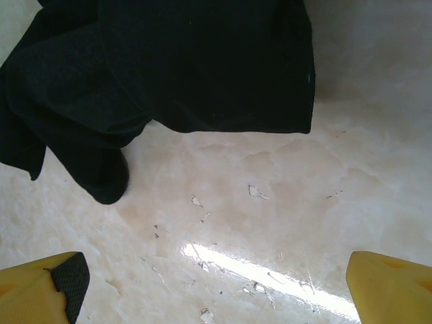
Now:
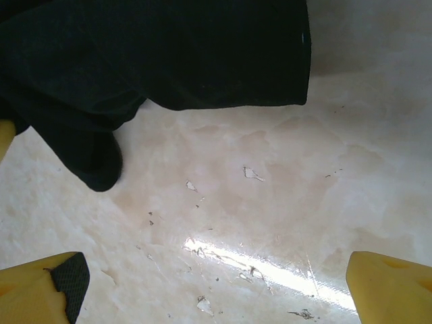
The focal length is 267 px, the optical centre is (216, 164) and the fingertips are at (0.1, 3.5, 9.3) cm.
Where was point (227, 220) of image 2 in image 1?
[231, 235]
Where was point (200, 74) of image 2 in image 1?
[212, 104]
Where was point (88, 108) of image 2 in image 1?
[100, 129]
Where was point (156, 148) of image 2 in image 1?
[163, 164]
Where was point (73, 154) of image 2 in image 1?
[82, 169]
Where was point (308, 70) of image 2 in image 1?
[313, 103]
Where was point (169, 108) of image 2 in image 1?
[179, 131]
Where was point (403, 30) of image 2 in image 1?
[402, 63]
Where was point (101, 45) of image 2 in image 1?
[118, 75]
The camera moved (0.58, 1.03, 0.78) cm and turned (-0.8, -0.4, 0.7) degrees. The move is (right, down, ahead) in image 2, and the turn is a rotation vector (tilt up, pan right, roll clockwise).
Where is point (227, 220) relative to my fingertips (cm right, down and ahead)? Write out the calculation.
Same point in image 1: (231, 235)
Lens distortion: small
With the camera's turn undone = (231, 235) rotated by (0.8, 0.4, -0.7) degrees = (234, 231)
Parallax in y = 231 - 220 = 11 px
Pixels from centre = 231 - 164 = 67 px
Depth = (focal length * move down - pixels from centre * move ahead) / parallax = (267 * 1.03 - 67 * 0.78) / 11 = (275.01 - 52.26) / 11 = 222.75 / 11 = 20.2 cm
Right of the camera = (x - centre x) * depth / focal length = (227 - 216) * 20.2 / 267 = 0.8 cm
Down from the camera = (y - centre y) * depth / focal length = (220 - 164) * 20.2 / 267 = 4.2 cm
Offset = (right, down, depth) - fingertips = (0.8, 4.2, 20.2) - (0.1, 3.5, 9.3) = (0.7, 0.7, 10.9) cm
Would the fingertips close on that exact spot? no
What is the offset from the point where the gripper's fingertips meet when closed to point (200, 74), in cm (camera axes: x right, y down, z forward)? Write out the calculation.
Same point in image 1: (212, 104)
Lens distortion: small
With the camera's turn undone = (212, 104) rotated by (0.8, 0.4, -0.7) degrees = (213, 100)
Parallax in y = 100 - 74 = 26 px
Pixels from centre = 100 - 164 = -64 px
Depth = (focal length * move down - pixels from centre * move ahead) / parallax = (267 * 1.03 - (-64) * 0.78) / 26 = (275.01 - (-49.92)) / 26 = 324.93 / 26 = 12.5 cm
Right of the camera = (x - centre x) * depth / focal length = (200 - 216) * 12.5 / 267 = -0.7 cm
Down from the camera = (y - centre y) * depth / focal length = (74 - 164) * 12.5 / 267 = -4.2 cm
Offset = (right, down, depth) - fingertips = (-0.7, -4.2, 12.5) - (0.1, 3.5, 9.3) = (-0.8, -7.7, 3.2) cm
Would the fingertips close on that exact spot? no
